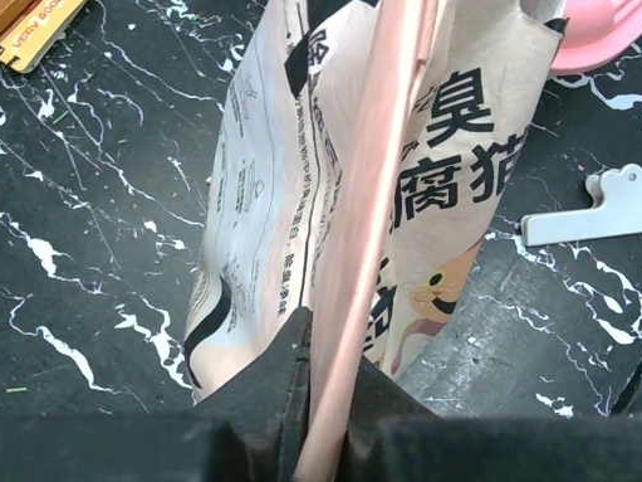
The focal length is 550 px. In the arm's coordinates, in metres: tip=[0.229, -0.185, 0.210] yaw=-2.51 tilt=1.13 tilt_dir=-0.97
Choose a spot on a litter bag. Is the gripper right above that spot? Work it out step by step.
Litter bag: at (393, 139)
Going straight down, the gripper lands at: (316, 321)
Error right in the image ~ 0.007 m
Error up in the image ~ 0.022 m
Image right, in the arm's axes = (cos(yaw), sin(yaw)) = (cos(-2.51), sin(-2.51)) = (-0.807, -0.590)
Image up, in the arm's axes = (-sin(yaw), cos(yaw)) = (0.590, -0.807)
Move = error right * image right + error up * image up = 0.007 * (-0.807, -0.590) + 0.022 * (0.590, -0.807) = (0.007, -0.022) m
New position = tip + move = (0.229, -0.185) + (0.007, -0.022) = (0.236, -0.207) m
Distance to move = sqrt(0.007**2 + (-0.022)**2) = 0.023 m
Lined up (within 0.02 m)? 0.023 >= 0.02, so no
